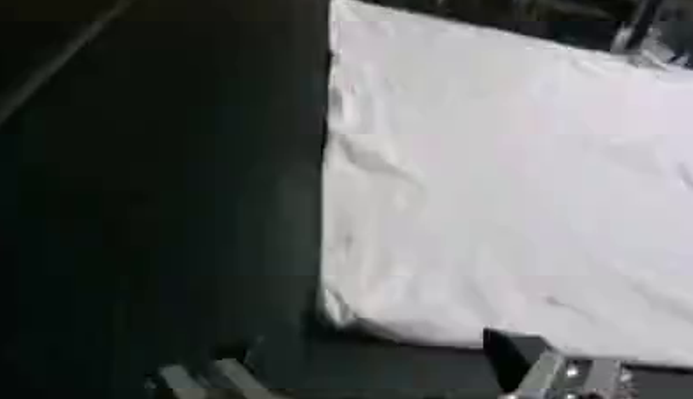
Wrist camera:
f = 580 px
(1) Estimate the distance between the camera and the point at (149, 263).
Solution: 295 mm.
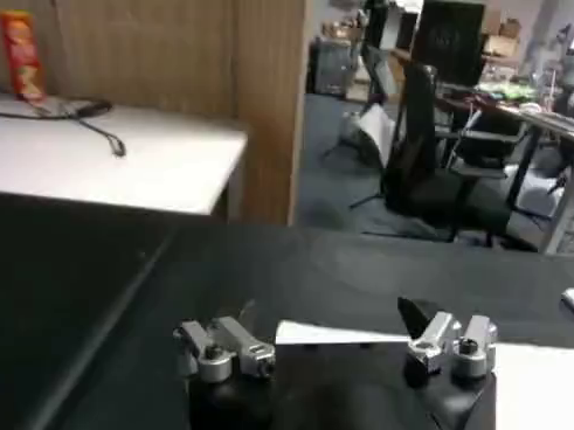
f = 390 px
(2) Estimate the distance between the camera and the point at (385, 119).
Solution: 3398 mm.
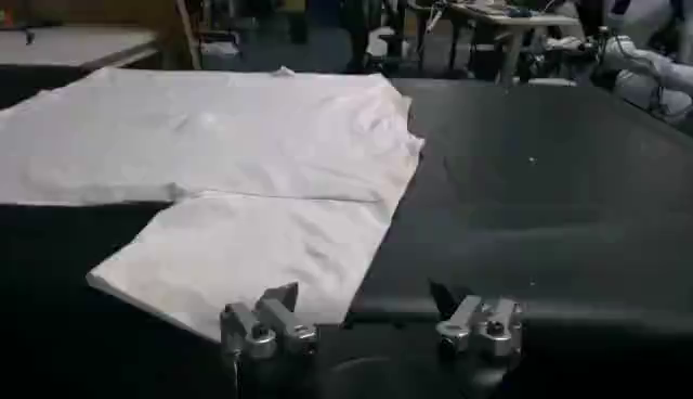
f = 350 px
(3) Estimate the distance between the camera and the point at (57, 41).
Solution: 1225 mm.
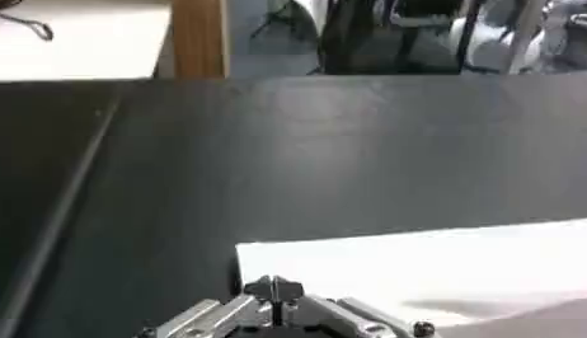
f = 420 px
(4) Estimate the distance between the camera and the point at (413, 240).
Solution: 357 mm.
